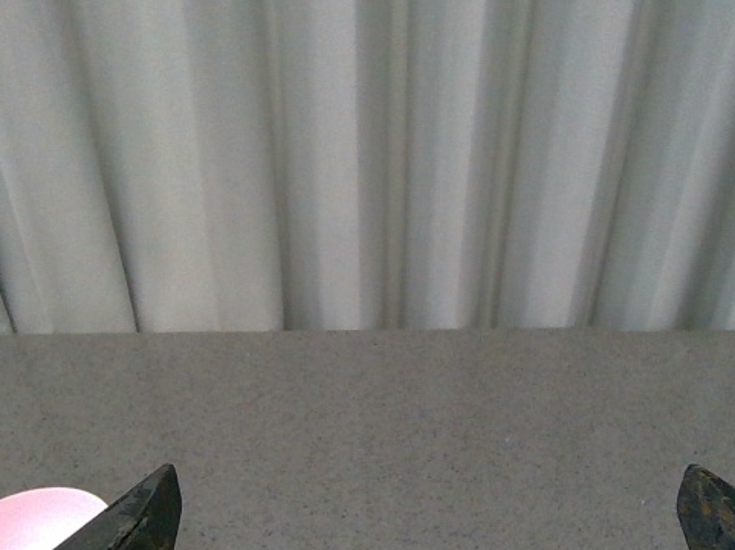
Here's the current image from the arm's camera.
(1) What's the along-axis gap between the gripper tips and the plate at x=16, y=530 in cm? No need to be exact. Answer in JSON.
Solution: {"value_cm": 22}
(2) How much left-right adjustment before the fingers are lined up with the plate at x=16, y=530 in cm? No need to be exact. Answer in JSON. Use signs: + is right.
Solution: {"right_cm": -26}
